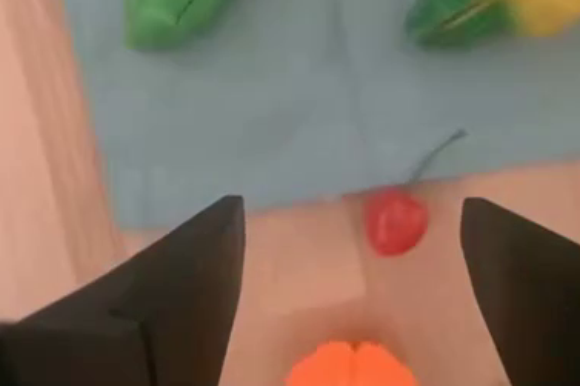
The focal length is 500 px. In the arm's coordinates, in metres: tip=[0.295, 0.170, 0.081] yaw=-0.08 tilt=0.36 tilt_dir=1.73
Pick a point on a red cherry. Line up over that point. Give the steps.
Red cherry: at (394, 222)
Where the gripper would land: (363, 183)
Error right in the picture ≈ 0.011 m
Error up in the picture ≈ -0.012 m
Picture right, in the arm's axes = (cos(yaw), sin(yaw)) = (cos(-0.08), sin(-0.08)) = (0.997, -0.080)
Picture up, in the arm's axes = (-sin(yaw), cos(yaw)) = (0.080, 0.997)
Move = error right · picture right + error up · picture up = 0.011 · (0.997, -0.080) + (-0.012) · (0.080, 0.997) = (0.010, -0.013) m
New position = tip + move = (0.295, 0.170) + (0.010, -0.013) = (0.305, 0.157) m
Length of the move = √(0.010² + (-0.013)²) = 0.016 m
Lined up before moving (within 0.02 m)? 0.016 < 0.02, so yes
